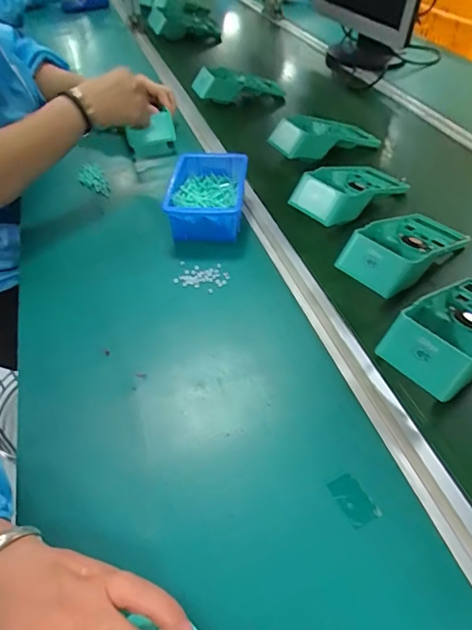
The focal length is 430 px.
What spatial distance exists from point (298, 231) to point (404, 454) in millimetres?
322

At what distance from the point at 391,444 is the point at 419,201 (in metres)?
0.946

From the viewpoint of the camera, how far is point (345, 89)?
1.049m

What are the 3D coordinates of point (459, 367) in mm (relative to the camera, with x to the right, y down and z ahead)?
(195, 46, 377)

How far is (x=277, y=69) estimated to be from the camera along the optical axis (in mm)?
1622

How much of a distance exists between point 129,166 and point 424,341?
21.81 inches

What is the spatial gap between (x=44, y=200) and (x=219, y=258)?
26.6 centimetres

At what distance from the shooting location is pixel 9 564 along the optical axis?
25.2 centimetres

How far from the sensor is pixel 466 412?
0.414 meters

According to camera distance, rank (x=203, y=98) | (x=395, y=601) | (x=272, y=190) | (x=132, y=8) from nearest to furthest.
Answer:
(x=395, y=601), (x=272, y=190), (x=203, y=98), (x=132, y=8)

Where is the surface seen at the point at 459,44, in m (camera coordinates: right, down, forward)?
(0.594, -0.718, 1.149)

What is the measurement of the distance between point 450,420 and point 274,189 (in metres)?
0.433

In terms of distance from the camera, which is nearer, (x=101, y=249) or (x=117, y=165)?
(x=101, y=249)

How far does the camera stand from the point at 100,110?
2.000 feet

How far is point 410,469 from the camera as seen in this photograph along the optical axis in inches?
14.44

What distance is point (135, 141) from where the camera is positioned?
2.364 ft

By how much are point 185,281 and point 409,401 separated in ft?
0.906

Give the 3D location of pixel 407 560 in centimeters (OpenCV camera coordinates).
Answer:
(13.0, 18.6, 32.8)

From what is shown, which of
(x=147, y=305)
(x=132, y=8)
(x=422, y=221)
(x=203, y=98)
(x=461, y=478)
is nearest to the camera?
(x=461, y=478)

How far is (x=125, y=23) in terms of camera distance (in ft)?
4.295

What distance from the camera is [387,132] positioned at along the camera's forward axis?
1.029 m

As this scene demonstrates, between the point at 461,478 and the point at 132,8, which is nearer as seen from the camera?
the point at 461,478

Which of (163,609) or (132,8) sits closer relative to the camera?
(163,609)
